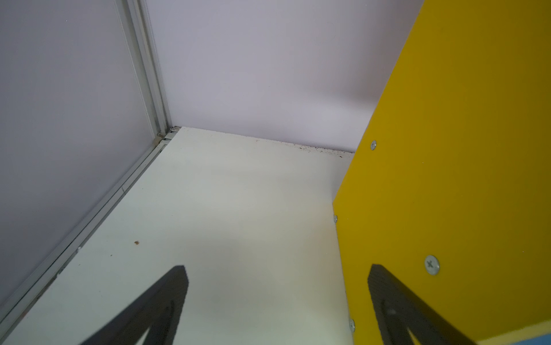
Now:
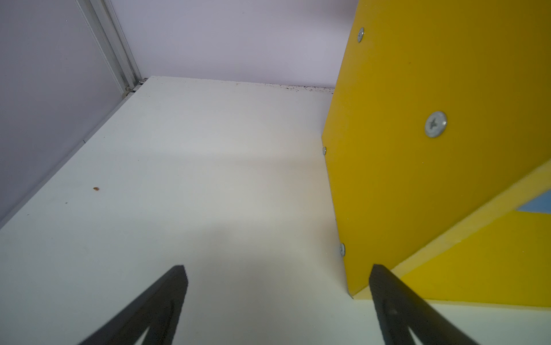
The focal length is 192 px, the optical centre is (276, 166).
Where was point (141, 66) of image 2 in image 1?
[173, 114]
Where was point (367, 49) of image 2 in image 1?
[378, 160]
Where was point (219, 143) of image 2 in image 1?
[243, 203]
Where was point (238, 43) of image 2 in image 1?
[262, 108]
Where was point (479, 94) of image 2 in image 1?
[460, 260]
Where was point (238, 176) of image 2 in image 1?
[259, 239]
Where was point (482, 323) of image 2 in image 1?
out of view
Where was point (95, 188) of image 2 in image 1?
[136, 242]
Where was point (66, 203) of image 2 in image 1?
[111, 255]
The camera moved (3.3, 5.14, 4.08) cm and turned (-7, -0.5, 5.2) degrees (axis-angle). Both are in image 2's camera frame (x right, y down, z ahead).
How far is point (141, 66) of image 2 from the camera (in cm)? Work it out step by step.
Match in image 1: (173, 114)
Lens distortion: small, but non-square pixels can throw off triangulation
Depth by eye ≈ 39.9 cm
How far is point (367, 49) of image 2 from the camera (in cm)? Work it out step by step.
Match in image 1: (378, 160)
Lens distortion: small, but non-square pixels can throw off triangulation
Depth by eye ≈ 16.0 cm
